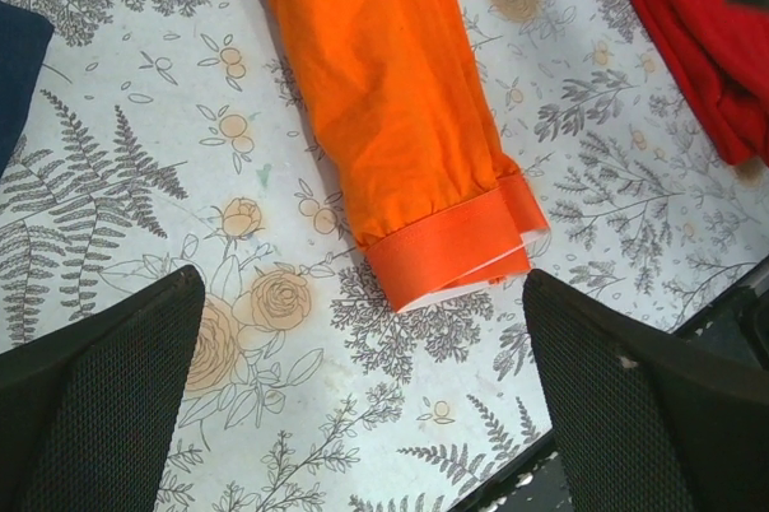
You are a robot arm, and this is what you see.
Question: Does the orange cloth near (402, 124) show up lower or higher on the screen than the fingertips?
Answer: Higher

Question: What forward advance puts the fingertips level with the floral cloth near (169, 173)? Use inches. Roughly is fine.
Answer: Around 3 in

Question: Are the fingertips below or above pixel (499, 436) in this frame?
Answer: Above

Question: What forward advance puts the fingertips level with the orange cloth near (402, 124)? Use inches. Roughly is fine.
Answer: Around 4 in

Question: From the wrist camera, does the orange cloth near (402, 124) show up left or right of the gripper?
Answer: Right

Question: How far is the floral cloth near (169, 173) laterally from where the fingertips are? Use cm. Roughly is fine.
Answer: Left: 8 cm

